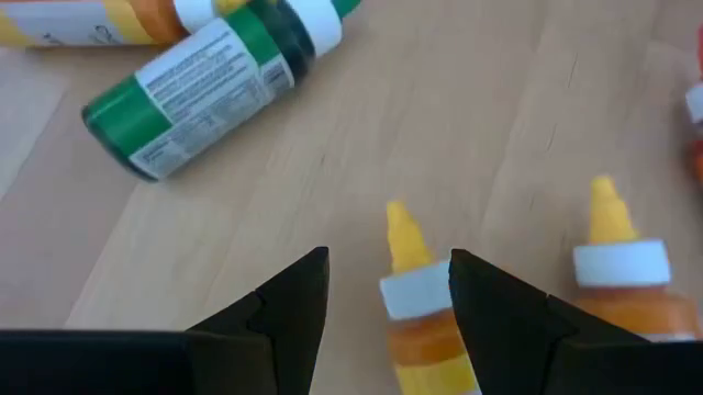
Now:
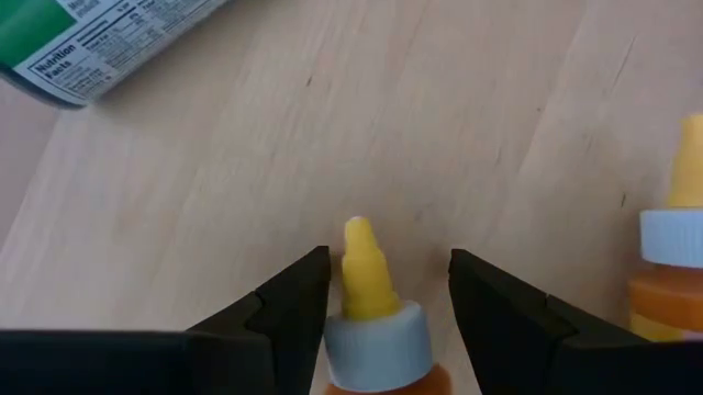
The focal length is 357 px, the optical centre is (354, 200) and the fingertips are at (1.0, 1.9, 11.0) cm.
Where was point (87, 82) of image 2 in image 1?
[170, 164]
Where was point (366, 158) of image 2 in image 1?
[366, 213]
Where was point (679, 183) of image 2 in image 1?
[594, 226]
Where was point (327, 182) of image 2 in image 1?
[338, 232]
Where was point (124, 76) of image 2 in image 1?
[190, 159]
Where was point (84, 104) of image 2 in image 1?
[159, 178]
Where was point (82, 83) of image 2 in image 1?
[166, 165]
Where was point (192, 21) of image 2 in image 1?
[240, 121]
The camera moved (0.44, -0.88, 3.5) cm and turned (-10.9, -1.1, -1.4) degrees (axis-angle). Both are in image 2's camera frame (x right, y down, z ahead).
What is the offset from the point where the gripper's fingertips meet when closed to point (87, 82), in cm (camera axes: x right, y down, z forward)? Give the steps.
In image 1: (170, 164)
Lens distortion: small
Without the rotation = (170, 164) rotated by (10.9, 1.1, 1.4) degrees = (173, 89)
Disparity in x = 173 - 87 = 86 px
Pixels from centre = 173 - 354 = -181 px
Depth = (focal length * move right - pixels from centre * move ahead) / disparity = (357 * 0.44 - (-181) * 3.5) / 86 = (157.08 - (-633.5)) / 86 = 790.58 / 86 = 9.2 cm
Right of the camera = (x - centre x) * depth / focal length = (87 - 354) * 9.2 / 357 = -6.9 cm
Down from the camera = (y - centre y) * depth / focal length = (82 - 200) * 9.2 / 357 = -3.0 cm
Offset = (right, down, depth) - fingertips = (-6.9, -3.0, 9.2) - (1.0, 1.9, 11.0) = (-7.9, -4.9, -1.8) cm
Between the fingers? no
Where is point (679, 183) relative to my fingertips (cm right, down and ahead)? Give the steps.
In image 1: (594, 226)
Lens distortion: small
Without the rotation = (594, 226) rotated by (10.9, 1.1, 1.4) degrees = (605, 164)
Disparity in x = 605 - 679 = -74 px
Pixels from centre = 605 - 354 = 251 px
Depth = (focal length * move right - pixels from centre * move ahead) / disparity = (357 * 0.44 - 251 * 3.5) / (-74) = (157.08 - 878.5) / (-74) = -721.42 / (-74) = 9.7 cm
Right of the camera = (x - centre x) * depth / focal length = (679 - 354) * 9.7 / 357 = 8.8 cm
Down from the camera = (y - centre y) * depth / focal length = (183 - 200) * 9.7 / 357 = -0.5 cm
Offset = (right, down, depth) - fingertips = (8.8, -0.5, 9.7) - (1.0, 1.9, 11.0) = (7.8, -2.4, -1.3) cm
Between the fingers? no
